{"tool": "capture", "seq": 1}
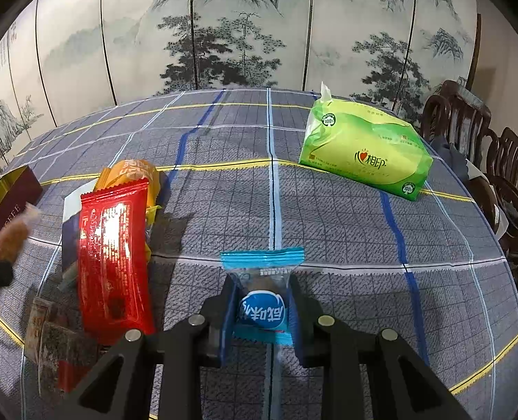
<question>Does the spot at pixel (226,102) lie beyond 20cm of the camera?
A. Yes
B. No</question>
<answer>A.</answer>
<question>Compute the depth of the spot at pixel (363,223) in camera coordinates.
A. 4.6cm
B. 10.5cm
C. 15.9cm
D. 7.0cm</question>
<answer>C.</answer>
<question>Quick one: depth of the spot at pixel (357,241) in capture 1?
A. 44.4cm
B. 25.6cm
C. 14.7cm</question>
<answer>C.</answer>
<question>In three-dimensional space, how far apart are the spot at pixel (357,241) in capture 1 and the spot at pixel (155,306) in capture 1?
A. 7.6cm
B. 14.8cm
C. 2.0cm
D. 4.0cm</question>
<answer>B.</answer>
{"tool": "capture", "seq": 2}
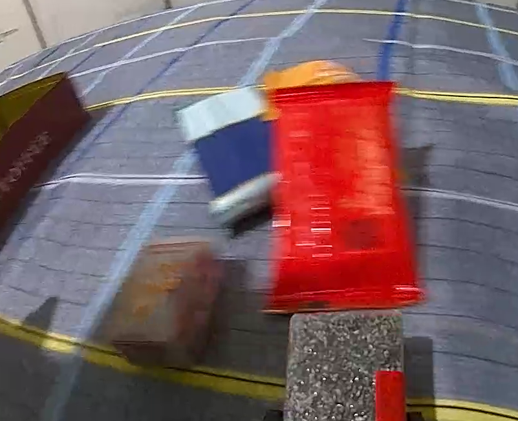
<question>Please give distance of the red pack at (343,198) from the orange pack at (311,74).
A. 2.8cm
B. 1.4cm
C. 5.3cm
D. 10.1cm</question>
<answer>D.</answer>
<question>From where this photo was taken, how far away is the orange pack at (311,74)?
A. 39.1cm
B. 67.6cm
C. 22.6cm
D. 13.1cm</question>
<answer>C.</answer>
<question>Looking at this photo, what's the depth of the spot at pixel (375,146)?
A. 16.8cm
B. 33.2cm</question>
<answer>A.</answer>
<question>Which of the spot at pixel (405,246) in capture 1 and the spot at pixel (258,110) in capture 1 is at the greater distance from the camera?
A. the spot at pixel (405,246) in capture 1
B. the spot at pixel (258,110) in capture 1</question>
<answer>B.</answer>
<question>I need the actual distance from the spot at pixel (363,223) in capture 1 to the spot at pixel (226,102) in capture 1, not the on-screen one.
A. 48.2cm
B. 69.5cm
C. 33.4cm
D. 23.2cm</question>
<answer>C.</answer>
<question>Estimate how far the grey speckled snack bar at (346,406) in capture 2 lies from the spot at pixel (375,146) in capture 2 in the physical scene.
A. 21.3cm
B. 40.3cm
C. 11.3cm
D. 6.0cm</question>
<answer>C.</answer>
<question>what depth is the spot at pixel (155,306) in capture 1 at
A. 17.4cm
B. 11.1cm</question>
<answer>B.</answer>
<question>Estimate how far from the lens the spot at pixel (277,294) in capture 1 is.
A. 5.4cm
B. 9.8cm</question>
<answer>B.</answer>
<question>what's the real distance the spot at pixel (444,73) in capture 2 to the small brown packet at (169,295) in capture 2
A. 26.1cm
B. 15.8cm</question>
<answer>A.</answer>
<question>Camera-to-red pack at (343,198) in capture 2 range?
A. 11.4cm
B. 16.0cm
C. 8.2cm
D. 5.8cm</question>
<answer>B.</answer>
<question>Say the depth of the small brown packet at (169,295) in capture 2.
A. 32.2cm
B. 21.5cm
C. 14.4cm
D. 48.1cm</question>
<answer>C.</answer>
